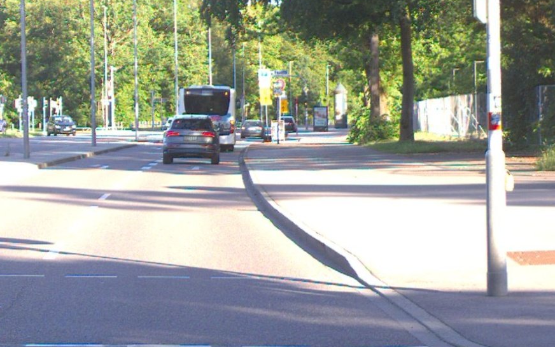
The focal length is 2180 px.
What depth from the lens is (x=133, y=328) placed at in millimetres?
15560

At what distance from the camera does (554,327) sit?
15.4 m

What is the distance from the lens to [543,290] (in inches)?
734

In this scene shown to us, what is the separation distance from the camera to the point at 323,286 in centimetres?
1989

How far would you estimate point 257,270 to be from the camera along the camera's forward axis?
71.5 ft

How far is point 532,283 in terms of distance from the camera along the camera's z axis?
19.4 meters

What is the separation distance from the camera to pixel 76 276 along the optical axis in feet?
67.7

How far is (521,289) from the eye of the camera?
17.8 m

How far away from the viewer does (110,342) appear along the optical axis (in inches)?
575
